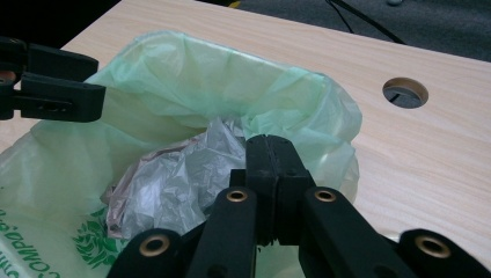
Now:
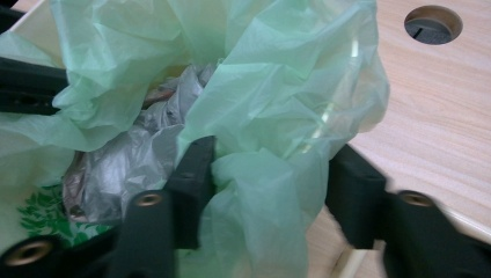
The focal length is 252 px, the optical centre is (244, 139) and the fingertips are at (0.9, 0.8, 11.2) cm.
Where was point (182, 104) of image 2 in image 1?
[209, 141]
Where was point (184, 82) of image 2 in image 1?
[212, 126]
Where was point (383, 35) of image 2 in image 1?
[366, 98]
